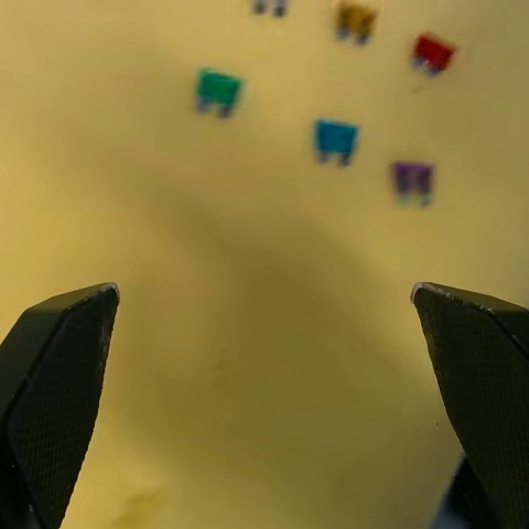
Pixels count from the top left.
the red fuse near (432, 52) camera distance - 216 mm.
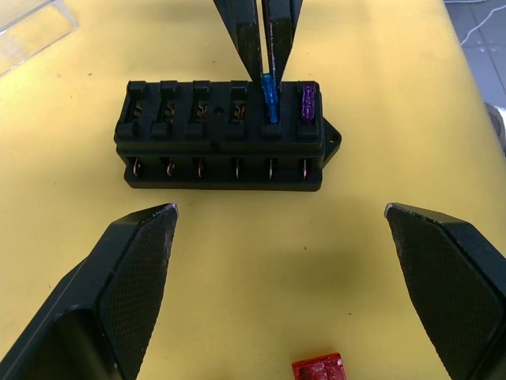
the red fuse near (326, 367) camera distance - 109 mm.
